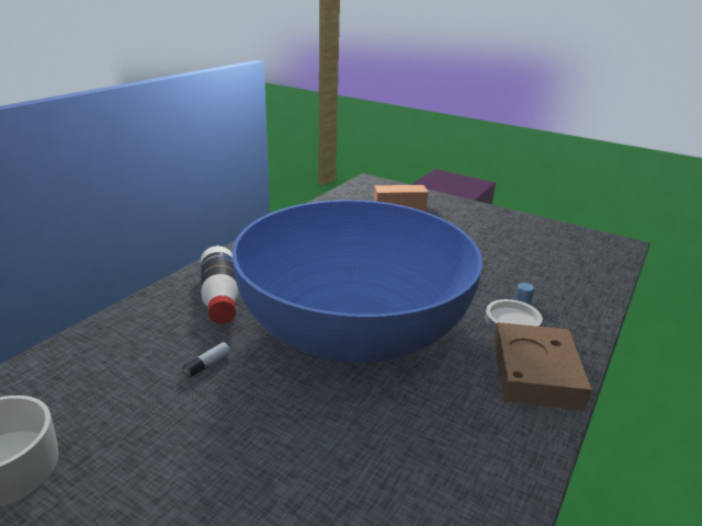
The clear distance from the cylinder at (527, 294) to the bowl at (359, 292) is 9.5 cm.
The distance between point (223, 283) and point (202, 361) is 10.9 cm.
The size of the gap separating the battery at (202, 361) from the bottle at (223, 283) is 4.1 cm.
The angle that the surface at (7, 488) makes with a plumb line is 3°.
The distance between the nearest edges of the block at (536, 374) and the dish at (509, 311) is 1.1 cm.
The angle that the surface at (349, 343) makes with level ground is 75°.
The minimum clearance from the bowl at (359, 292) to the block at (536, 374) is 4.7 cm.
